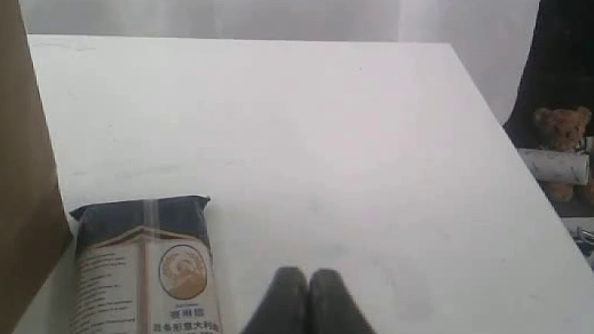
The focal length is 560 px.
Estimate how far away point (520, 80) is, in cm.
80.1
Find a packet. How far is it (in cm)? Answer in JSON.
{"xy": [135, 324], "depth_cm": 32.8}
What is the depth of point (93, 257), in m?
0.369
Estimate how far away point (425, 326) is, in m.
0.368
